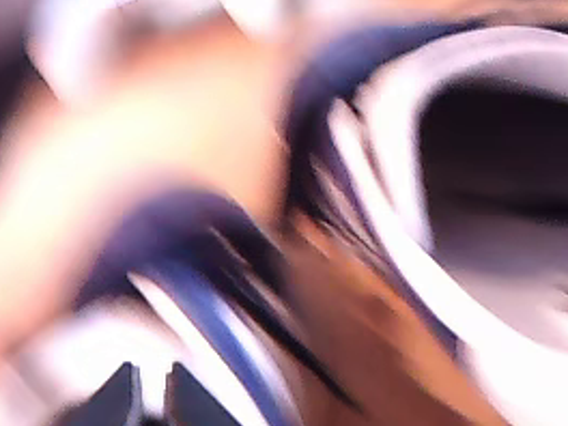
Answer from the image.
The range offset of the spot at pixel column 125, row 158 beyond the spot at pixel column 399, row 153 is 23.9 centimetres.
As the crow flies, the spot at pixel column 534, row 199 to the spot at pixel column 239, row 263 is 8.6 centimetres.
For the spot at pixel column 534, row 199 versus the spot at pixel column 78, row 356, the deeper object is the spot at pixel column 534, row 199.
